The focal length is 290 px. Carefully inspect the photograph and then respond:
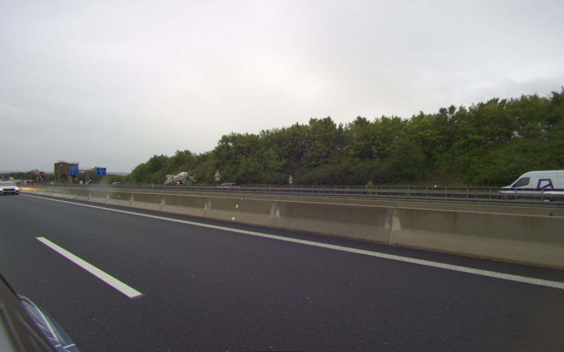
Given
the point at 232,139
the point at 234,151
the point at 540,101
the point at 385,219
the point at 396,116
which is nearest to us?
the point at 385,219

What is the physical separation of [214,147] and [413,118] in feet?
163

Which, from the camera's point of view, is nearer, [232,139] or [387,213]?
[387,213]

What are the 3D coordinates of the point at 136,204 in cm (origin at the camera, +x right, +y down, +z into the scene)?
(-737, 148, 1531)

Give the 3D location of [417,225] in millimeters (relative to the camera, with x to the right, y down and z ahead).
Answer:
(2947, 1037, 6161)

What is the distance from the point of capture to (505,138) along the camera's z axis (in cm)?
3801

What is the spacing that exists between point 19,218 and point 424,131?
4590 cm

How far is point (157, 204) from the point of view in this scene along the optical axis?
1388 centimetres

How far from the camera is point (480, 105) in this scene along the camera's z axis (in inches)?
1614

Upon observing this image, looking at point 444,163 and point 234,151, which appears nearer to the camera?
point 444,163

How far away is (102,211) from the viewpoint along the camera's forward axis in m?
14.6

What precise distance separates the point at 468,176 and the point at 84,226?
135 feet

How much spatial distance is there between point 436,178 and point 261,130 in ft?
131

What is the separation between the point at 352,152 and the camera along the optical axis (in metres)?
50.2

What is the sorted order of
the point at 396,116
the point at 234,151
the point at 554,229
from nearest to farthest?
the point at 554,229 → the point at 396,116 → the point at 234,151

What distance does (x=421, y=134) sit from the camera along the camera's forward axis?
43.4 m

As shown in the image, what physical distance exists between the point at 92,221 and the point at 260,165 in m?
52.6

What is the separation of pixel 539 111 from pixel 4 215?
53.5 meters

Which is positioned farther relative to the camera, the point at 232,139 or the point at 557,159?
the point at 232,139

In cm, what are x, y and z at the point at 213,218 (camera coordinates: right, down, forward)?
(-233, 153, 1064)

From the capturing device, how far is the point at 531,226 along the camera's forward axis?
16.2ft

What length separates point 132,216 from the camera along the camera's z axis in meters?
12.5

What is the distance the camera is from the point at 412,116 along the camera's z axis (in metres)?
50.3
